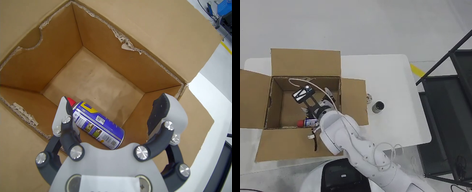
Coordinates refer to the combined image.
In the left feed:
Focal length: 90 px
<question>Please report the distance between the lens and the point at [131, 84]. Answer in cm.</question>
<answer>32.1 cm.</answer>
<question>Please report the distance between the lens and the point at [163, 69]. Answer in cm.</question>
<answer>17.5 cm.</answer>
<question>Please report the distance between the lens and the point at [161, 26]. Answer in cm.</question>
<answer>15.5 cm.</answer>
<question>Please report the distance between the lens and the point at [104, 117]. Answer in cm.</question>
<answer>25.3 cm.</answer>
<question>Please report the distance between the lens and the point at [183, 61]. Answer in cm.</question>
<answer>16.2 cm.</answer>
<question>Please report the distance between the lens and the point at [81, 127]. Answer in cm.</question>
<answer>23.2 cm.</answer>
